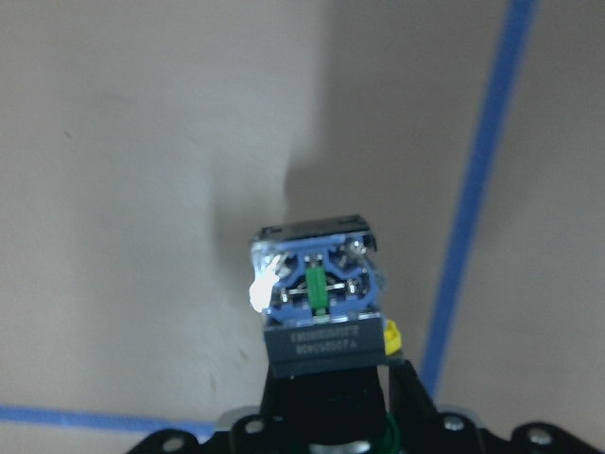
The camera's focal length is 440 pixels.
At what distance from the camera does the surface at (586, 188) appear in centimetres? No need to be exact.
18 centimetres

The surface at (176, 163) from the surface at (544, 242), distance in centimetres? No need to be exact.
16 centimetres

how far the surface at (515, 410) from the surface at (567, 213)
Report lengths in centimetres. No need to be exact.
10 centimetres

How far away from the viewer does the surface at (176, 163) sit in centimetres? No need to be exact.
17 centimetres

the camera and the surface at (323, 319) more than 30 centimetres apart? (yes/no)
No

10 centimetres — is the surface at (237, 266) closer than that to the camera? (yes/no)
No

